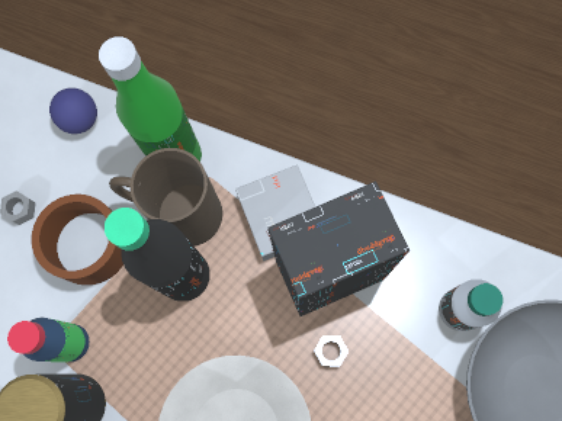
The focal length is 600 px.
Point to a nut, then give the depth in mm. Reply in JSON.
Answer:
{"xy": [331, 340], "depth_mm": 632}

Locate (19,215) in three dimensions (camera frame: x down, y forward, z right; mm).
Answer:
(6, 682, -298)

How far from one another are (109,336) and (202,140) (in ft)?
0.822

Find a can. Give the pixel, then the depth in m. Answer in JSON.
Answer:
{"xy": [47, 410], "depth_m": 0.523}

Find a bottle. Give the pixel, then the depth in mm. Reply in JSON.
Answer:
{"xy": [471, 305], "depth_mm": 561}

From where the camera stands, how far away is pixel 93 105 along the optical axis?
27.50 inches

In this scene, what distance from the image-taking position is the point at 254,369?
62.9cm

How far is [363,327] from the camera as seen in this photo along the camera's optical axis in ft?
2.137

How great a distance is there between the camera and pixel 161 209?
0.691 metres

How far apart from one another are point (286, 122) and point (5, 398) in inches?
46.06

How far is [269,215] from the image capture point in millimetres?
657

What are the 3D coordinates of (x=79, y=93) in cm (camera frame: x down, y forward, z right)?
(-13.2, 68.8, -22.9)

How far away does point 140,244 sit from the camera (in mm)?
460

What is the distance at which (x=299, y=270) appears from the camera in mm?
500

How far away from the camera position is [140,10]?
66.88 inches
